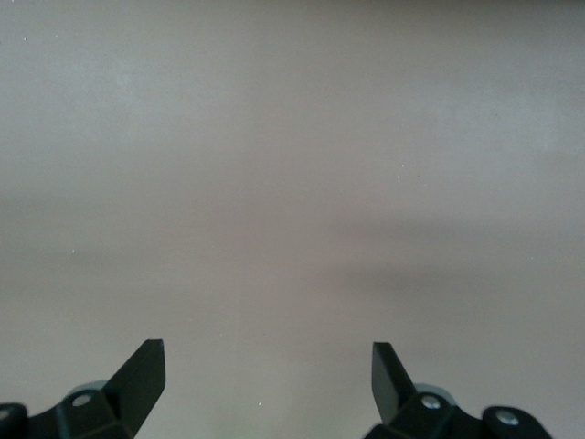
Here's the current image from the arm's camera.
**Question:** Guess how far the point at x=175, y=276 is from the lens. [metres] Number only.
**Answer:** 0.59

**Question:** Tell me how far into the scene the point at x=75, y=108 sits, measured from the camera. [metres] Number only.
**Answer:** 0.53

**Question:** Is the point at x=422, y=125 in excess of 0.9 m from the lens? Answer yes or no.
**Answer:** No

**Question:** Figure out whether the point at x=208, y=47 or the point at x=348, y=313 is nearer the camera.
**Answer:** point at x=208, y=47

